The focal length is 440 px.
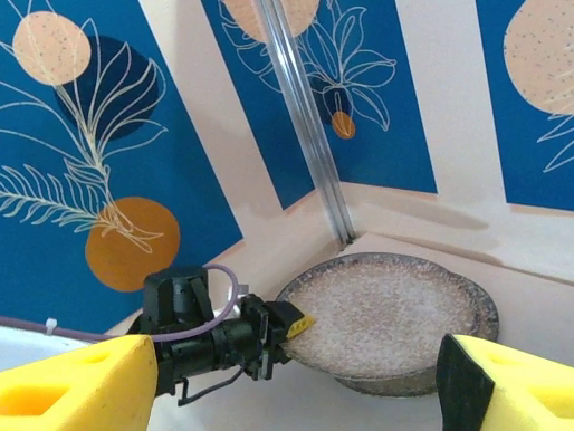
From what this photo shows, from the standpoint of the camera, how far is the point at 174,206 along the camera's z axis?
2.574 ft

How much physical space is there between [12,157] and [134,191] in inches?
7.18

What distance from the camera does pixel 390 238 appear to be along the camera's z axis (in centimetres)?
93.8

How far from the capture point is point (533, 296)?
2.175ft

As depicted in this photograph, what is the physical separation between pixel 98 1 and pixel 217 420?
2.167ft

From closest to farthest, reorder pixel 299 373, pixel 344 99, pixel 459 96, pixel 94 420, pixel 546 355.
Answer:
pixel 94 420
pixel 546 355
pixel 459 96
pixel 299 373
pixel 344 99

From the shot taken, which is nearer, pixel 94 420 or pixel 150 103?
pixel 94 420

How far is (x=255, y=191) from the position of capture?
88.5 cm

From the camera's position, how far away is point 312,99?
0.89 metres

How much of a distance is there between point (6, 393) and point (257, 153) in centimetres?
81.7

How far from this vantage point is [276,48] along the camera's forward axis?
0.85 metres

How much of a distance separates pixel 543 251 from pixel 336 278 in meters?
0.32

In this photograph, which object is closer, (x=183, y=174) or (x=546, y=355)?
(x=546, y=355)

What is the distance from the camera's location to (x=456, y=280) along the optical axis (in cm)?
68.2

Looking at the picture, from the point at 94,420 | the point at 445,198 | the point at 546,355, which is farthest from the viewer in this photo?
the point at 445,198

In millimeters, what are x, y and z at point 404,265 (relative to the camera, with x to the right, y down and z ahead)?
(191, 80, 713)

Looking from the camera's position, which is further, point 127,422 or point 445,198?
point 445,198

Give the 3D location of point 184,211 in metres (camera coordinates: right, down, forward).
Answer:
(-0.185, -0.008, 0.798)

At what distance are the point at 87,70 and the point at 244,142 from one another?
301mm

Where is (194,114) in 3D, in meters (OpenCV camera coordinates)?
(-0.165, -0.181, 0.783)

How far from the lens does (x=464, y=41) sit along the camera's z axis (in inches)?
23.47

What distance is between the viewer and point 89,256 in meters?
0.71

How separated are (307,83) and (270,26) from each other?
0.427 ft
